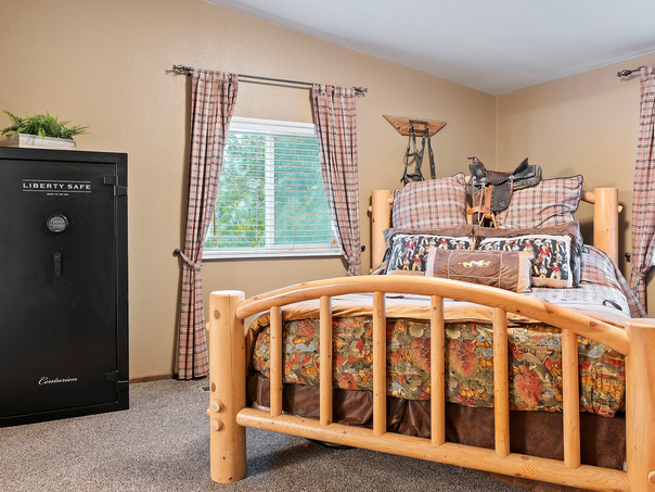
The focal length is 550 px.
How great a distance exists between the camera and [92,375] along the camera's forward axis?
9.77 ft

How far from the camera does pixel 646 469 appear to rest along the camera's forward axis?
147 cm

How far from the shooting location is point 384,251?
4002 mm

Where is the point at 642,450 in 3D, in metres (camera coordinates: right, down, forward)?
(0.86, 0.55, 1.47)

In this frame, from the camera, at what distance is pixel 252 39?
12.5 ft

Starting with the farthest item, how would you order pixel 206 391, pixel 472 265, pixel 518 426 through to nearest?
pixel 206 391 > pixel 472 265 > pixel 518 426

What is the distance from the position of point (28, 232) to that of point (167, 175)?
1.02m

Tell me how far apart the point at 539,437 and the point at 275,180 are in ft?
9.03

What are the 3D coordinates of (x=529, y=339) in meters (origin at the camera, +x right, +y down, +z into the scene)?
(0.63, 0.29, 1.69)

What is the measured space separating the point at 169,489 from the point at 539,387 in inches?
55.7

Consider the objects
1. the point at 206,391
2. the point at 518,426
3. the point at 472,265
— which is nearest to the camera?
the point at 518,426

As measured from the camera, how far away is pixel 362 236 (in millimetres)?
4200

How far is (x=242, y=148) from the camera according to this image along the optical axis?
153 inches

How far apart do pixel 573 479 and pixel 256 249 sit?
108 inches

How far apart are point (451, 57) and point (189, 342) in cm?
269

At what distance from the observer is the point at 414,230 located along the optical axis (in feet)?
11.9

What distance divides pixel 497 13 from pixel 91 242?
259 centimetres

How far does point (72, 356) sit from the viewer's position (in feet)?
9.60

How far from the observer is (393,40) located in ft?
12.4

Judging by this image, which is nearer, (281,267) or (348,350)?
(348,350)

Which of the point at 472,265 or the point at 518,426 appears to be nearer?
the point at 518,426

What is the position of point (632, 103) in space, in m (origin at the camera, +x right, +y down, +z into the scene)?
(2.00, -0.93, 3.51)
